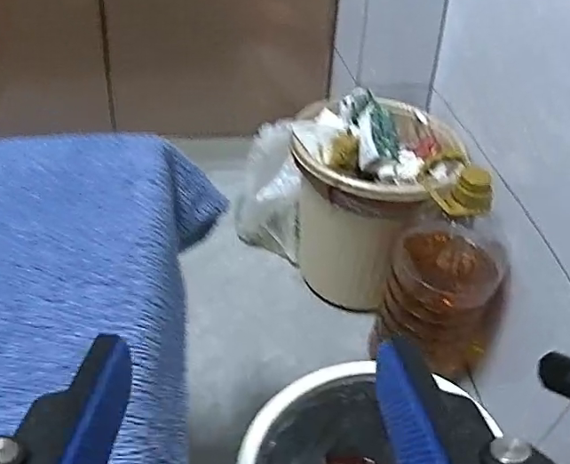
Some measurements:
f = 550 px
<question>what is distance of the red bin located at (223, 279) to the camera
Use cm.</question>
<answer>The camera can't see the red bin from here.</answer>
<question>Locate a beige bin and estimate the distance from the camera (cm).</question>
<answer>(351, 244), 81.1 cm</answer>
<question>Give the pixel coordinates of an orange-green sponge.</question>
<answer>I don't see any orange-green sponge in this image.</answer>
